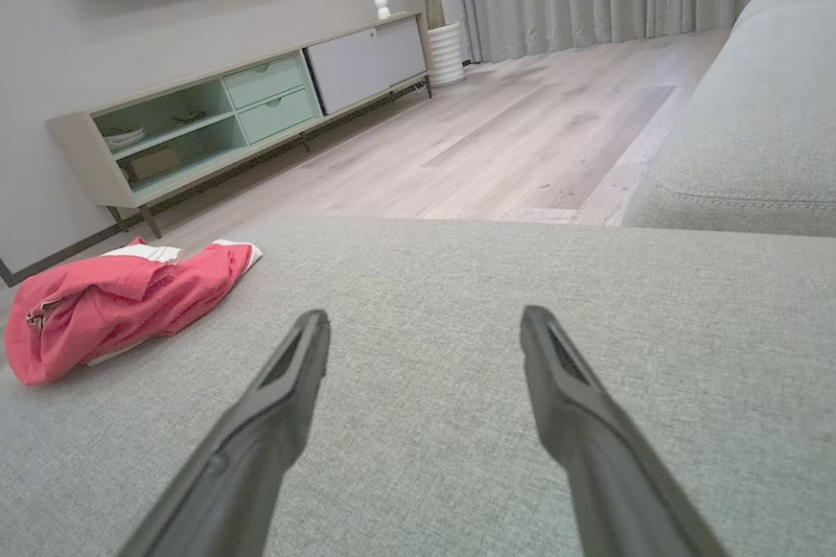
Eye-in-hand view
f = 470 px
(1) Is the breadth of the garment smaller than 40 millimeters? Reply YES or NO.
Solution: NO.
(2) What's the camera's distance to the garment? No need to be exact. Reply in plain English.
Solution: Depth: 315 millimeters.
